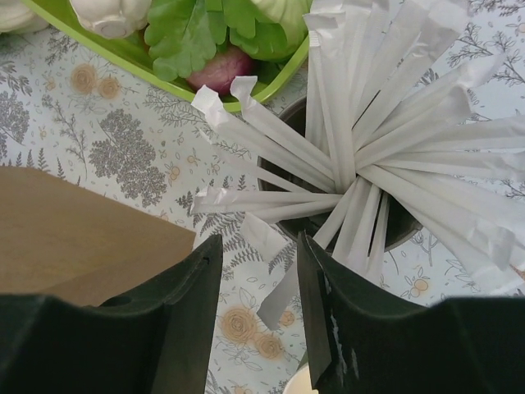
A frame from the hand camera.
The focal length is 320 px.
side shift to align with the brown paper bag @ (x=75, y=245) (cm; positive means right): -14.6
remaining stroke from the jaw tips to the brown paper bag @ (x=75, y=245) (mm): 53
